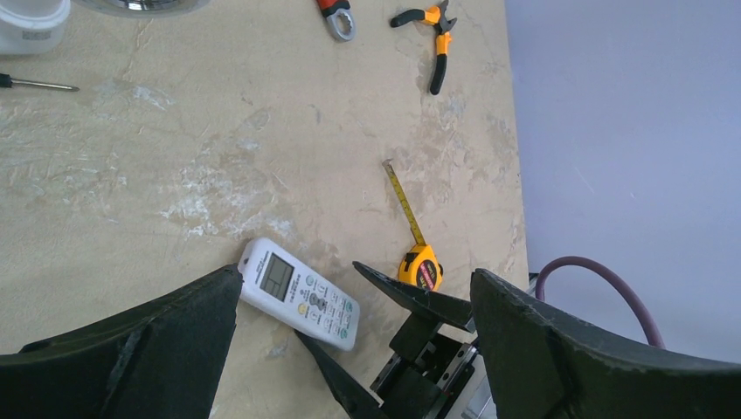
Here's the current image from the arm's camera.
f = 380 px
How much reach is still needed along the approach axis to get level with the white remote control (m)?
=> 0.069 metres or so.
left/right distance from the fingertips to the white remote control
Answer in m.
=> Around 0.061 metres to the left.
